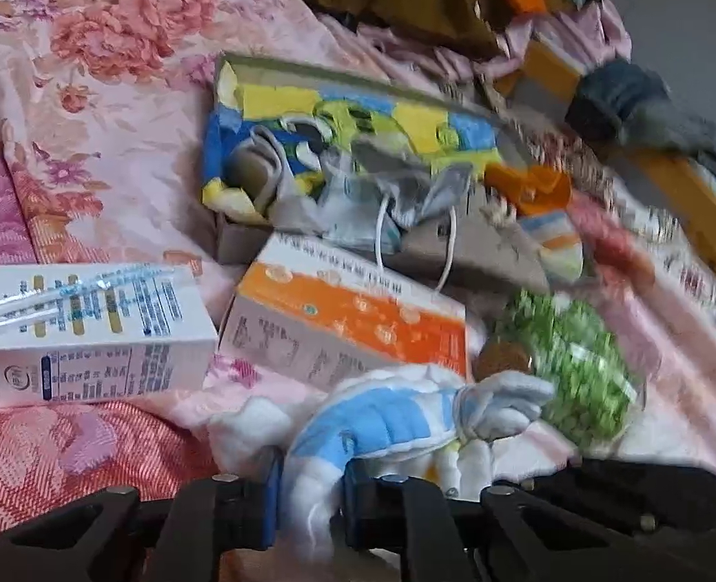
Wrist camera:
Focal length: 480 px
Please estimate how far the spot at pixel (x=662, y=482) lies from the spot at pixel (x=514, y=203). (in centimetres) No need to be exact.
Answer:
about 26 centimetres
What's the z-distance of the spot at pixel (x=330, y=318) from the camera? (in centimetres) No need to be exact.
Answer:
about 24 centimetres
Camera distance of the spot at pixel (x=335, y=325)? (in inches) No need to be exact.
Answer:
about 9 inches
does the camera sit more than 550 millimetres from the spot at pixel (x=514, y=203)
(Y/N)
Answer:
N
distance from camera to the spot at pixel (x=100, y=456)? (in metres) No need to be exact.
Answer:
about 0.15 metres
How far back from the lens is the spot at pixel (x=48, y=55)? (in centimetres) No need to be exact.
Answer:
about 37 centimetres
